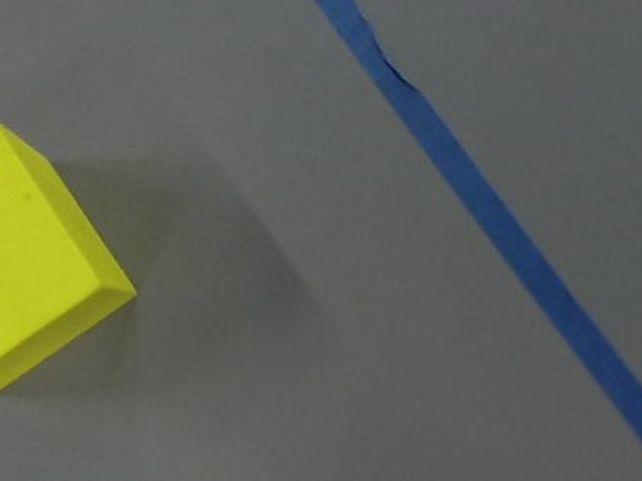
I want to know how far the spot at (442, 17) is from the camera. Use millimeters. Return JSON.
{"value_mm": 247}

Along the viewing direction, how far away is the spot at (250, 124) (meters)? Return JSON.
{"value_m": 0.239}

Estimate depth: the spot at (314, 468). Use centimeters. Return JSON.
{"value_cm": 23.1}

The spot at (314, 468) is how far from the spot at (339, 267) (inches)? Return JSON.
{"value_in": 2.3}

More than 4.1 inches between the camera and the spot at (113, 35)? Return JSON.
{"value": true}

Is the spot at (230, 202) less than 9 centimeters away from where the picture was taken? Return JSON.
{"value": false}

